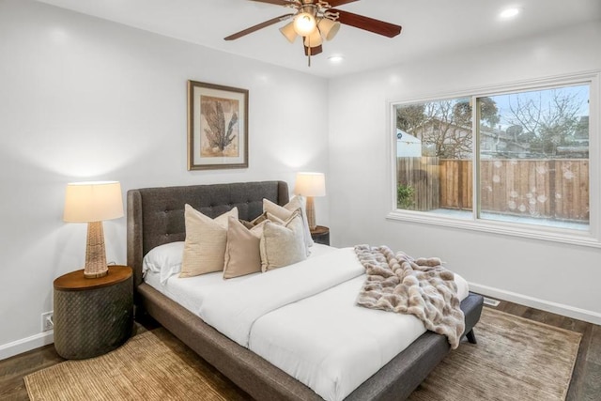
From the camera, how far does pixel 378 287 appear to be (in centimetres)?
242

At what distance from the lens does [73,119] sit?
2809mm

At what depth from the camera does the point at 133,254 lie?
304 centimetres

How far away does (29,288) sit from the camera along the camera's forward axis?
2666mm

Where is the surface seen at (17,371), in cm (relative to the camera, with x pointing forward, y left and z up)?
(244, 196, -118)

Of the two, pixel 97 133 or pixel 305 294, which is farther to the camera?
pixel 97 133

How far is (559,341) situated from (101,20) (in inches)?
178

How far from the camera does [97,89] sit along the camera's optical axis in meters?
2.92

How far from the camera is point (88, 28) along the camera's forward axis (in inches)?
112

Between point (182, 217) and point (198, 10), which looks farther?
point (182, 217)

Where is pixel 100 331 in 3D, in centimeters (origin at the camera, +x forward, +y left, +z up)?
(256, 145, -95)

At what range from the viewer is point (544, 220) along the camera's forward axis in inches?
135

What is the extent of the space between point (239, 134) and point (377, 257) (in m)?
2.04

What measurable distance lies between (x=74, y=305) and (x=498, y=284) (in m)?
3.82

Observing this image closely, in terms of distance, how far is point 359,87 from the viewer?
183 inches

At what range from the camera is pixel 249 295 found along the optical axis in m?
2.26

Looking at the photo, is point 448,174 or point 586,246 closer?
point 586,246

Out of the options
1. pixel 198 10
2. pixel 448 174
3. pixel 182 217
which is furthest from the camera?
pixel 448 174

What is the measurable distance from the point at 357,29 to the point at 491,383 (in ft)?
9.45

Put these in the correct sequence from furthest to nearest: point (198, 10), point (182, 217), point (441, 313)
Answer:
point (182, 217) → point (198, 10) → point (441, 313)

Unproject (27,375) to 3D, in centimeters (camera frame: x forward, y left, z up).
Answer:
(239, 185, -118)

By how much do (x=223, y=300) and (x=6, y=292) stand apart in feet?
5.48

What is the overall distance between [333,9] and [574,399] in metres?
2.75
